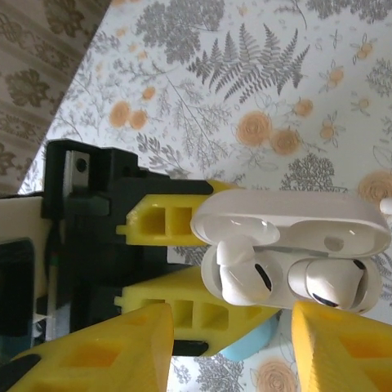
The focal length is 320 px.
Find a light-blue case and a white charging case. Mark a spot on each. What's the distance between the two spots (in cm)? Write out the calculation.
Light-blue case: at (251, 343), depth ~ 28.4 cm
White charging case: at (291, 245), depth ~ 10.0 cm
Difference in the image plane ~ 11.6 cm
Depth difference = 28.4 - 10.0 = 18.4 cm
Distance = sqrt(difference in the image plane**2 + depth difference**2) = sqrt(11.6**2 + 18.4**2) = 21.8 cm
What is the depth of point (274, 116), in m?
0.343
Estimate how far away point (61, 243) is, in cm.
13.0
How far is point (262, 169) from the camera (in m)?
0.337
